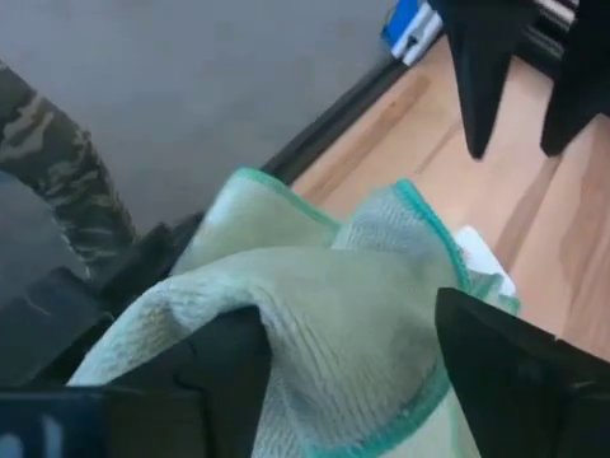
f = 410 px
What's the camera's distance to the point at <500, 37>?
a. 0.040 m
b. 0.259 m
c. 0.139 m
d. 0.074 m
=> c
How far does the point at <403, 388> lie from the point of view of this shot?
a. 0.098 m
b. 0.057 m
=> a
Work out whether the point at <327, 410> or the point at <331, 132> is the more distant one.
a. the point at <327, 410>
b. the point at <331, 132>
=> b
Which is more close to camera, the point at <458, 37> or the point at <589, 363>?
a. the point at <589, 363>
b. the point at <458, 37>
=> a
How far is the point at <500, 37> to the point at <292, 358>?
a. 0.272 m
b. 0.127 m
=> b
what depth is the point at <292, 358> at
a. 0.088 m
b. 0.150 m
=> a
